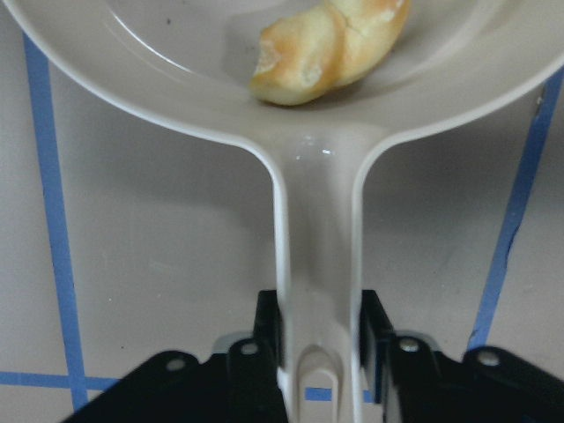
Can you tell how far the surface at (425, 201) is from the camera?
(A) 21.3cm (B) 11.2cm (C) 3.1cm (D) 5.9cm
A
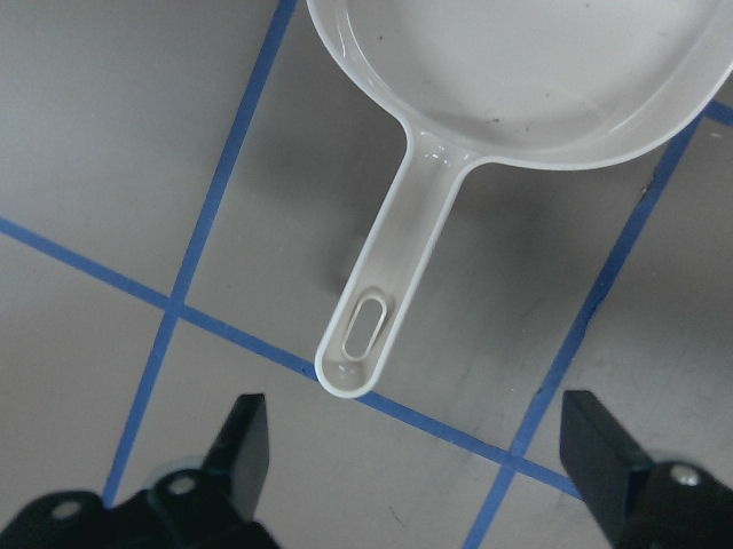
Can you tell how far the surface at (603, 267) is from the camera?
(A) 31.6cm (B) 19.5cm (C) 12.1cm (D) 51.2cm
A
